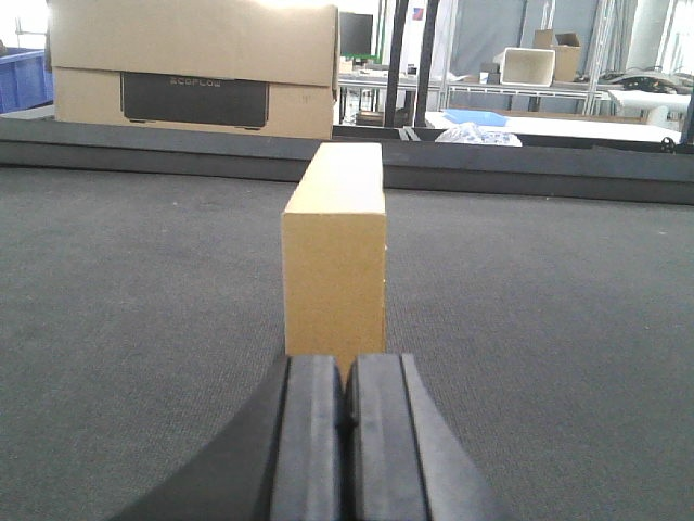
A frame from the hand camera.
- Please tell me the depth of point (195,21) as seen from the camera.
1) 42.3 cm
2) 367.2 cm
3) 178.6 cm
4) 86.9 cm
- 4)
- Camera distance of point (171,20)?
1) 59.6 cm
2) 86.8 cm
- 2)
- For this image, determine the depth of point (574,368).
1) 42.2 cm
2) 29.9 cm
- 1)
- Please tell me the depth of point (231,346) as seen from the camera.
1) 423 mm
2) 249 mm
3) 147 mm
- 1)
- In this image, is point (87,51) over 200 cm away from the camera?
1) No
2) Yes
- 1)
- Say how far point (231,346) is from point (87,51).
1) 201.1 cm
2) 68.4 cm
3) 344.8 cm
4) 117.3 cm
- 2)
